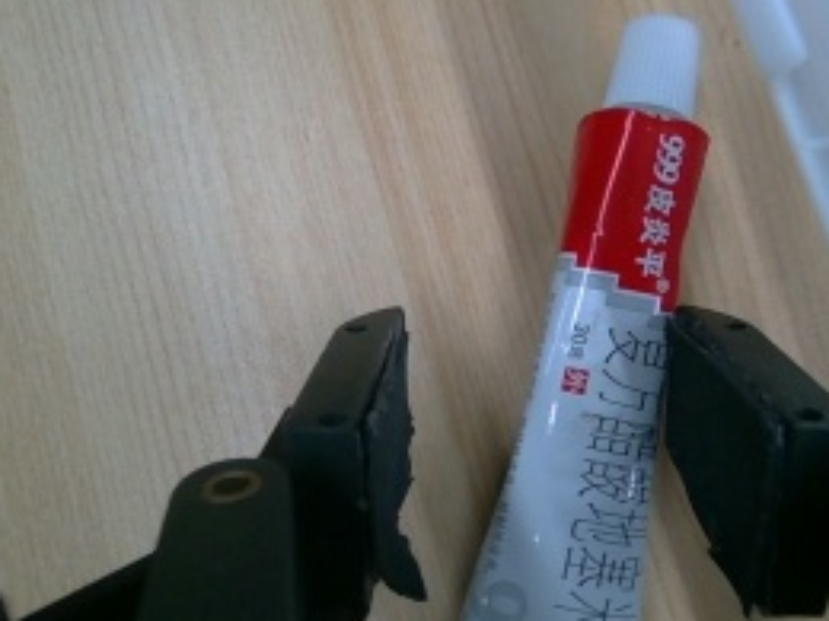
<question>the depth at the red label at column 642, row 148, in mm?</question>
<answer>104</answer>
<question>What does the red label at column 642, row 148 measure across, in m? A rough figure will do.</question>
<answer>0.02</answer>
